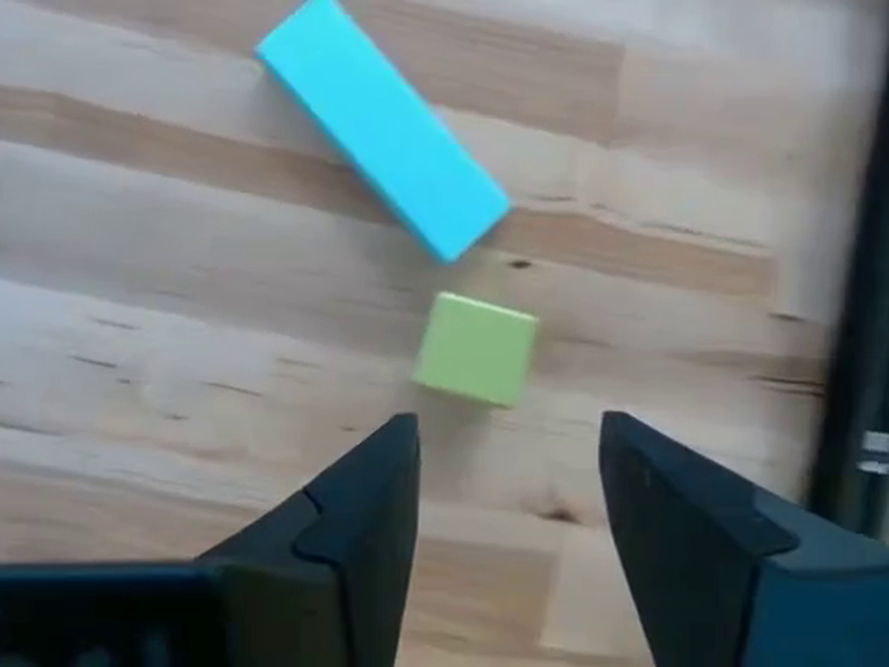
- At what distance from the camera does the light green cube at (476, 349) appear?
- 7.2 in
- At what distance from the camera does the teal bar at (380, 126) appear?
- 7.6 in
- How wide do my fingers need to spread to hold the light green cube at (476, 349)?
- 1.3 in
